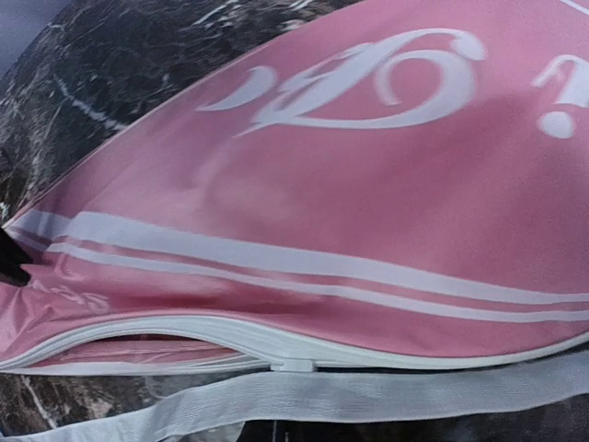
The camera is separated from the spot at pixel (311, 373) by 0.082 m.
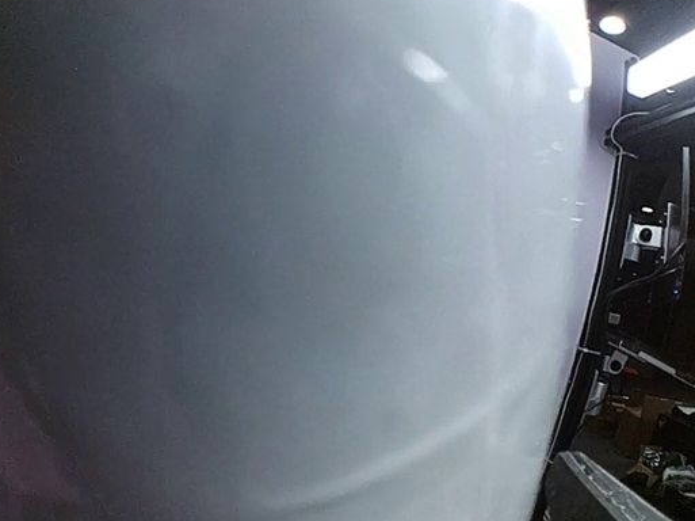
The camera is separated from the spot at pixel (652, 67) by 0.536 m.
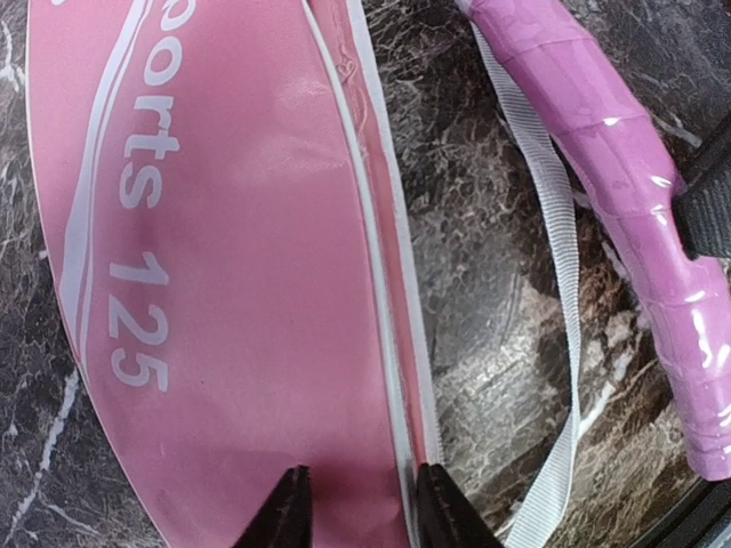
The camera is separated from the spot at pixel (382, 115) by 0.111 m.
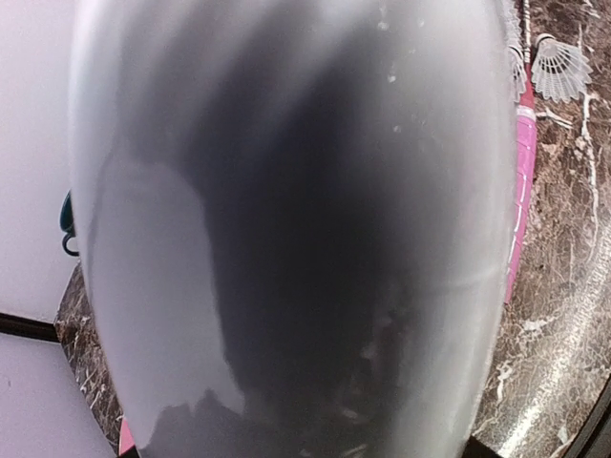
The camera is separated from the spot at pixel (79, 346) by 0.451 m.
